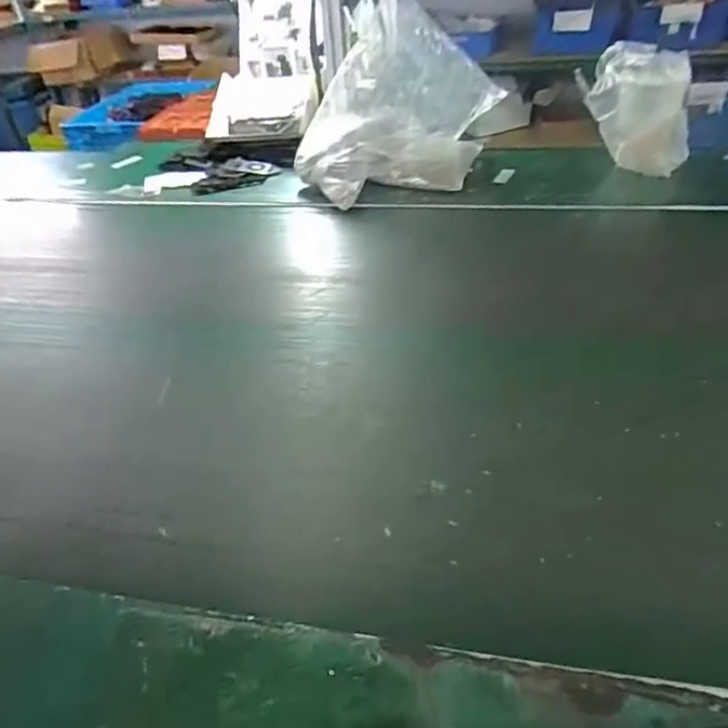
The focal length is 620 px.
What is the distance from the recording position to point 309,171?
44.75 inches

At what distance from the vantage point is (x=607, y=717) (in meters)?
0.412

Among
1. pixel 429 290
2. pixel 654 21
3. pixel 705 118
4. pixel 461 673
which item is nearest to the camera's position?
pixel 461 673

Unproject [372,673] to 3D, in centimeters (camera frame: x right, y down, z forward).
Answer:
(0.6, 22.3, 44.8)

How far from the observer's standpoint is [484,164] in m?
1.238

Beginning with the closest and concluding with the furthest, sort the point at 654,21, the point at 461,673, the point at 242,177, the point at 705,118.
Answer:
the point at 461,673 < the point at 242,177 < the point at 654,21 < the point at 705,118

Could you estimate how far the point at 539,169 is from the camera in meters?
1.117

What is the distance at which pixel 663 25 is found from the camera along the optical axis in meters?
2.006

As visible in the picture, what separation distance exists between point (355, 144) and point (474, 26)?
1.755 meters

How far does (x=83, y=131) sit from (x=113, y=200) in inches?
42.42

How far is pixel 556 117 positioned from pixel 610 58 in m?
1.691

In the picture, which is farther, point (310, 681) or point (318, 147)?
point (318, 147)

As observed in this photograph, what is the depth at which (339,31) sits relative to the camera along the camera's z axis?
115.7 centimetres

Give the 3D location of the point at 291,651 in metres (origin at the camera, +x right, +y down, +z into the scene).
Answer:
(-0.054, 0.215, 0.465)

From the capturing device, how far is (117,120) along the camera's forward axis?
2.190m

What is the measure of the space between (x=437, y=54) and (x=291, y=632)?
3.016 ft

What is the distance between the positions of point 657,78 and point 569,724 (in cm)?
94.4

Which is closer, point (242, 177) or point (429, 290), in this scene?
point (242, 177)

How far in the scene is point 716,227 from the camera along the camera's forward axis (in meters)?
1.037

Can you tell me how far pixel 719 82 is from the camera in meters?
2.206

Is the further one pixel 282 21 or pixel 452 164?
pixel 282 21

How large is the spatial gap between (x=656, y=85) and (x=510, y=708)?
3.104 ft

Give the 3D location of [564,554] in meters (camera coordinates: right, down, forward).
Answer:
(0.424, 0.403, 1.318)
